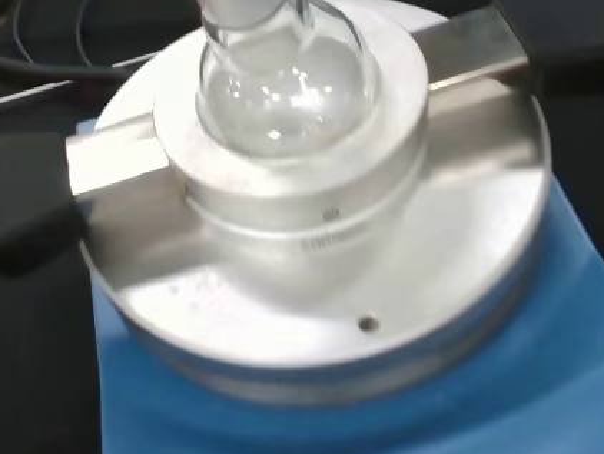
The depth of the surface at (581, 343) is 30.2 centimeters.
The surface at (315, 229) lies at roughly 26.2 centimeters from the camera.
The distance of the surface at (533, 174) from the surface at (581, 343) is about 6.0 centimeters.
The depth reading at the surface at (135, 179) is 26.4 centimeters.
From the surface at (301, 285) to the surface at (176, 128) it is 6.4 centimeters.
